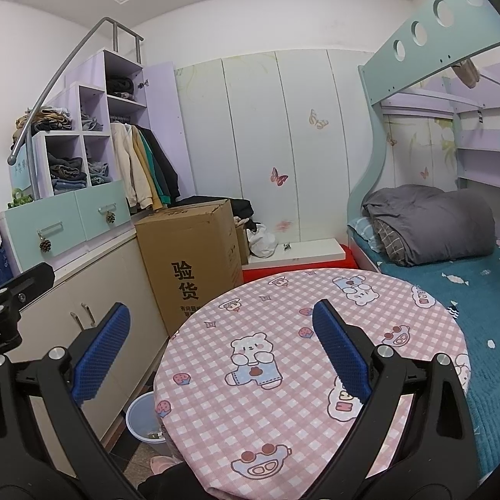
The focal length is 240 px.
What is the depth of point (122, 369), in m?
0.935
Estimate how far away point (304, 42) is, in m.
1.246
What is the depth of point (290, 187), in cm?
163.0
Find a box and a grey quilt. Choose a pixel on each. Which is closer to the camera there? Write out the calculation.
Box: pixel (242, 238), depth ≈ 149.1 cm
Grey quilt: pixel (417, 209), depth ≈ 99.6 cm
Depths: 99.6 < 149.1
Answer: grey quilt
